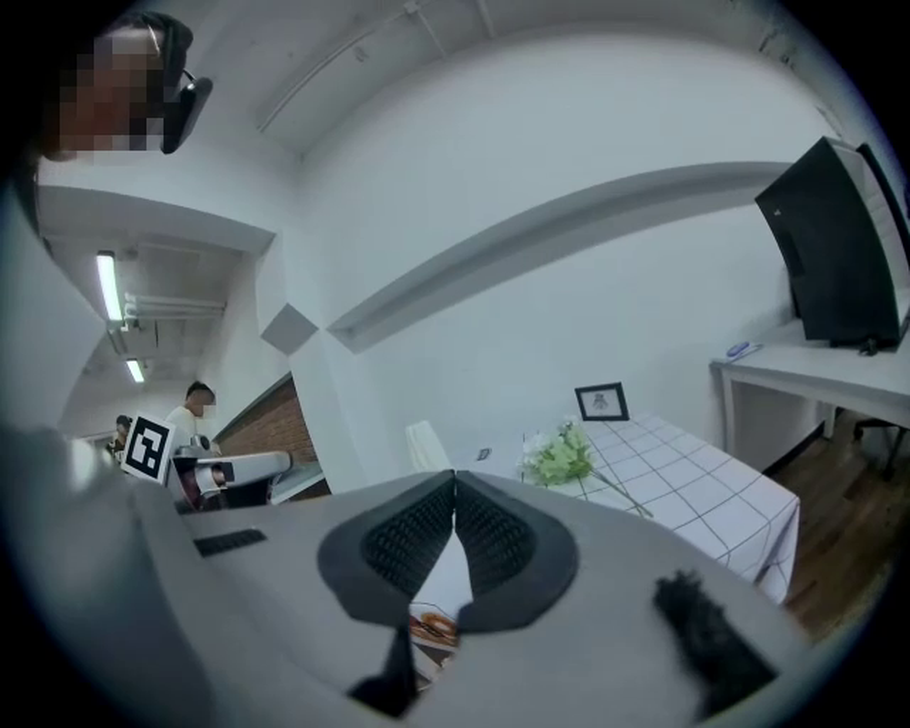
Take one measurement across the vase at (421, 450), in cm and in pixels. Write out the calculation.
Physical span ~ 6.3 cm
Edge pixels: (409, 457), (440, 442)
Apparent span = sqrt((440 - 409)**2 + (457 - 442)**2) = 34 px
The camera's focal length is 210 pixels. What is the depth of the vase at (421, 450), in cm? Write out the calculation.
Depth = focal length * physical span / apparent span = 210 * 6.3 / 34 = 38.9 cm
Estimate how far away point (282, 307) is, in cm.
83.9
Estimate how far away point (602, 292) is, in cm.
68.3
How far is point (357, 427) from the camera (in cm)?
96.8
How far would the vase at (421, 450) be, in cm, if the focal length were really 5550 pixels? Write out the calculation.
Depth = focal length * physical span / apparent span = 5550 * 6.3 / 34 = 1028.4 cm
